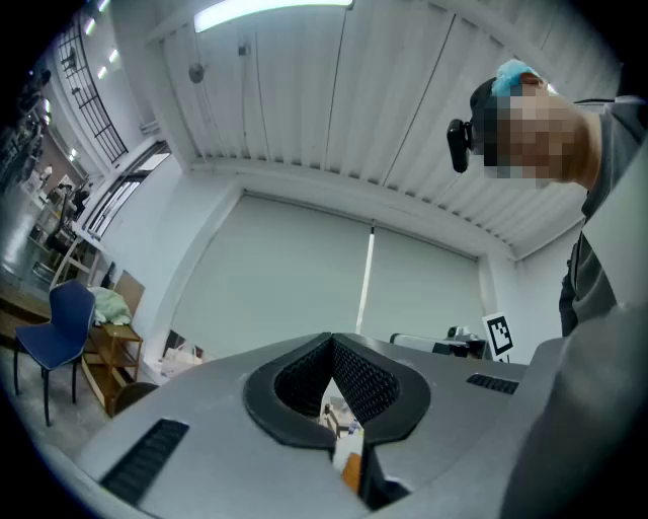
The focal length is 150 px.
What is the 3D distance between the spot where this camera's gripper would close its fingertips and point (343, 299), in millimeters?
1243

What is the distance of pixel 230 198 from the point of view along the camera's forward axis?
1.548 m

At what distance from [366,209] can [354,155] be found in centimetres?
58.5

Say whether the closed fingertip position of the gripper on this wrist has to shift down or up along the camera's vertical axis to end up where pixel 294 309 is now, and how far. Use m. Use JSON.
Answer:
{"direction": "down", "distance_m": 0.366}

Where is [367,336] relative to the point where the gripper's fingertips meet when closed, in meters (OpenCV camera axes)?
(0.335, 0.593, 1.082)

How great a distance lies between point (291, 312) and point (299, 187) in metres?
1.330

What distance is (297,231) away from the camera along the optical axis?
1556mm

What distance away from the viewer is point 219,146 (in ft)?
4.809

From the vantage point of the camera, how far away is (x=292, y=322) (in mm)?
1185

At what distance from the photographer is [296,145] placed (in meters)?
1.385

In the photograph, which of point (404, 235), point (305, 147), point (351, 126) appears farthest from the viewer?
point (404, 235)

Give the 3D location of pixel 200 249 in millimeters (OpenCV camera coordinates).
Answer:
(-1295, -103, 1315)

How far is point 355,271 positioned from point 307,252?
498 millimetres

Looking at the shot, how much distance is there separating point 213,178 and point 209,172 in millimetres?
214

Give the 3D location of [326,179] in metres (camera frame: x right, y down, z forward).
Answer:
(0.000, -0.865, 1.538)

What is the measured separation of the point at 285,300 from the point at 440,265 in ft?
5.798

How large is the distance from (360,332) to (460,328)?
1110 mm

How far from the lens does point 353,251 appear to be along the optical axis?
151.9cm

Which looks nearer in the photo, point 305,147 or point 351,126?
point 351,126

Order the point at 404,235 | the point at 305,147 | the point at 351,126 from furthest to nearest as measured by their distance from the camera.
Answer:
1. the point at 404,235
2. the point at 305,147
3. the point at 351,126

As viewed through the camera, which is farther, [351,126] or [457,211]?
[457,211]

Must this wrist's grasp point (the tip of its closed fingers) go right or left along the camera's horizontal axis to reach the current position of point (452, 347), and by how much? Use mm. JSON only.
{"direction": "right", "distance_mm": 170}

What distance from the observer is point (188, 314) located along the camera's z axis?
1085 mm

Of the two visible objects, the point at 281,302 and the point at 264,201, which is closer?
the point at 281,302

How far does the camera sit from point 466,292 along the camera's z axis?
145.1 centimetres

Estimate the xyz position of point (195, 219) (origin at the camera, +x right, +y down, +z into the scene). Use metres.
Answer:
(-1.369, -0.424, 1.287)

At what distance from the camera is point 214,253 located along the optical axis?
4.465 ft
